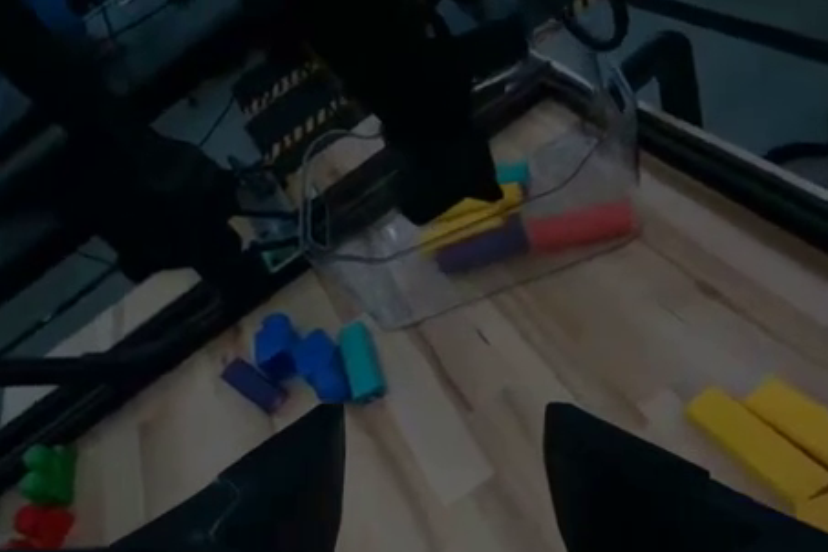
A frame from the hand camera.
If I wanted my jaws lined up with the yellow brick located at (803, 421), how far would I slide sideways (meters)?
Right: 0.206 meters
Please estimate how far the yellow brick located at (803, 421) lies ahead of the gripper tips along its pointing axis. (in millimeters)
About 179 millimeters
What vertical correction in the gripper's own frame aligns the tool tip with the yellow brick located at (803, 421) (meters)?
Down: 0.101 meters
